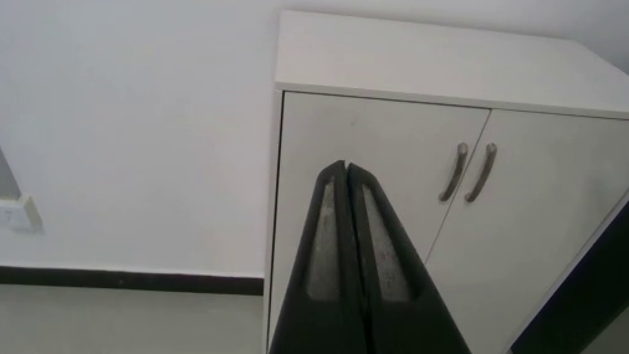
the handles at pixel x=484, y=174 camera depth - 604 millimetres
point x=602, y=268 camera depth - 897 millimetres
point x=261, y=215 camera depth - 1062 millimetres
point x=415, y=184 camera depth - 617 millimetres
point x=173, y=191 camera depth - 1005 millimetres
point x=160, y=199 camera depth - 1017 millimetres
